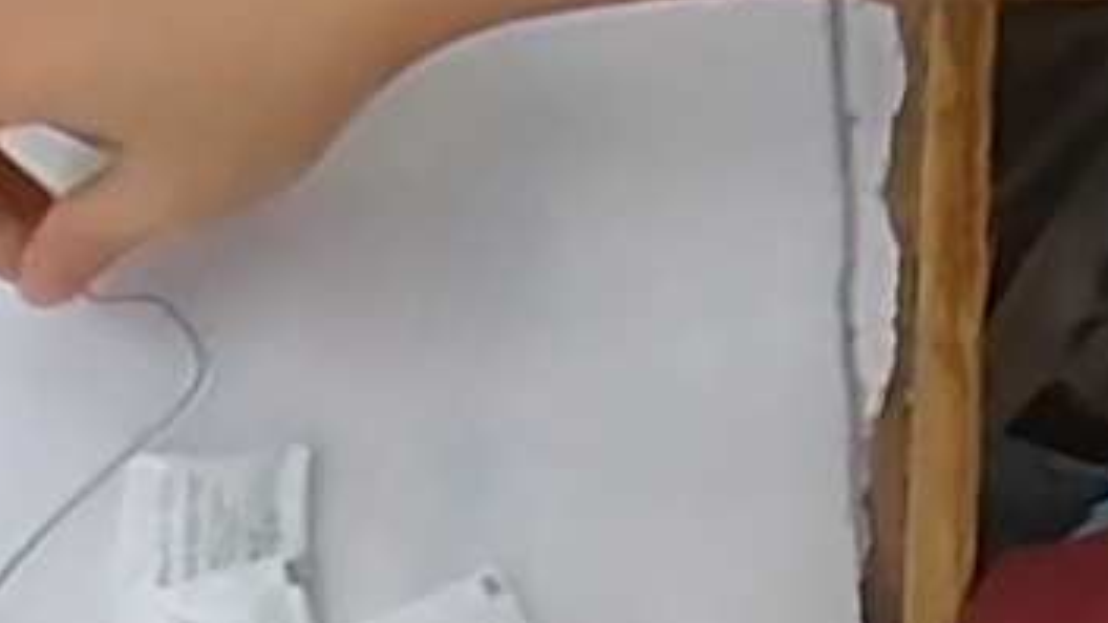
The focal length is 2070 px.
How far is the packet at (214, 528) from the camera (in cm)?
47.3
